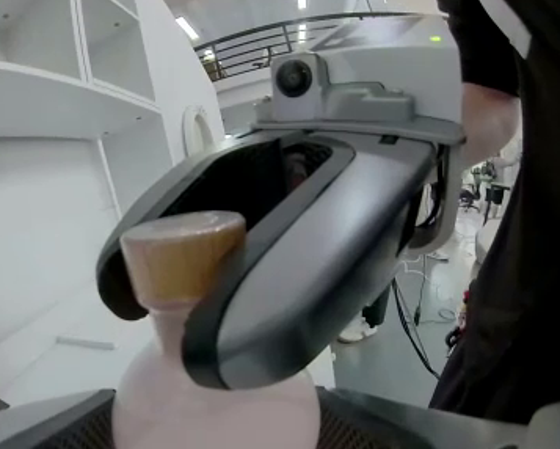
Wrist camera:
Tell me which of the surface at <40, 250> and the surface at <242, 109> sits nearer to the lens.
surface at <40, 250>

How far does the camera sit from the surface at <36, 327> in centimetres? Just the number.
30.7

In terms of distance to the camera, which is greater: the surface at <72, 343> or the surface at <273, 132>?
surface at <72, 343>

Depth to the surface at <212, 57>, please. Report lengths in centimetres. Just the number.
417.7

